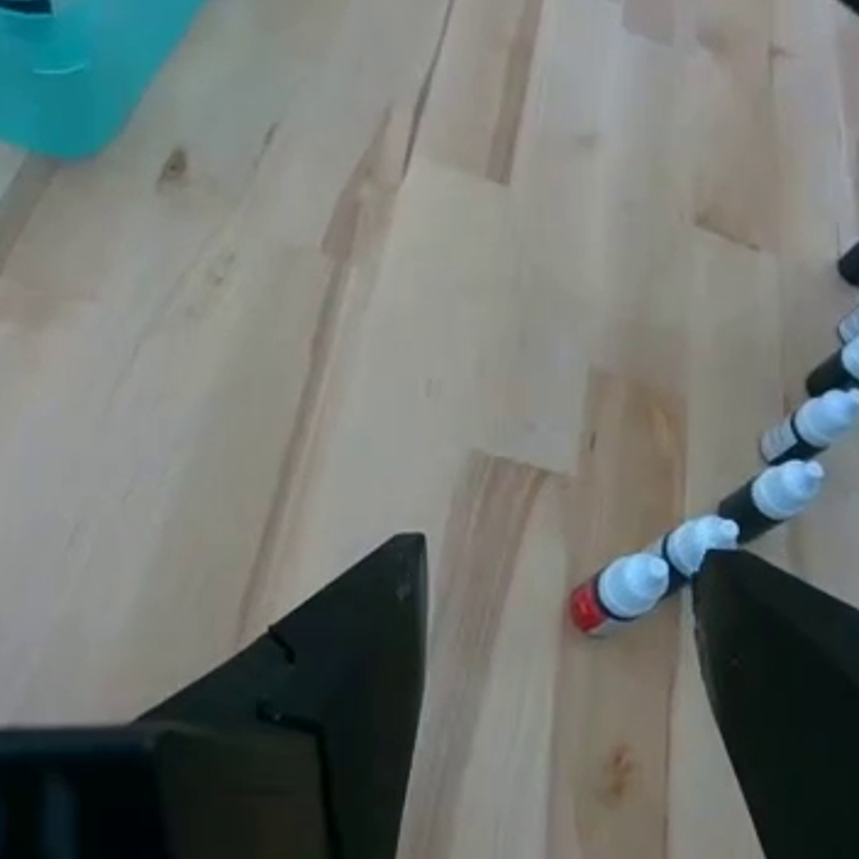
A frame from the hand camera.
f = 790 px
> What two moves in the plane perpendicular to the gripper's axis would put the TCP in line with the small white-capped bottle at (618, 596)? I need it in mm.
right 26, down 72
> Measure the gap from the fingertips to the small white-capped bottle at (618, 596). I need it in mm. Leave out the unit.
135
